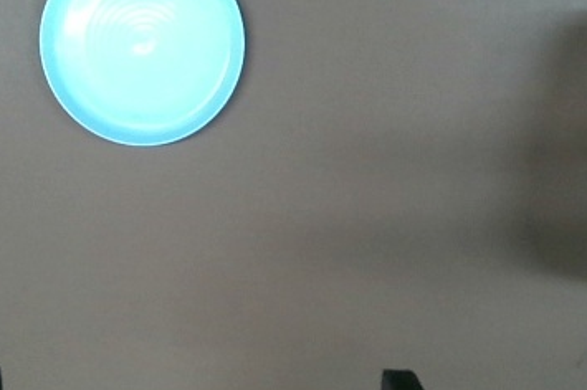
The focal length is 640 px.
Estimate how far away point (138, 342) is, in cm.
64.3
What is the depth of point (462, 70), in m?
0.60
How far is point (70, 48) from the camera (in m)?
0.59
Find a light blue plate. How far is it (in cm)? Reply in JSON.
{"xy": [143, 40], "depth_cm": 59.0}
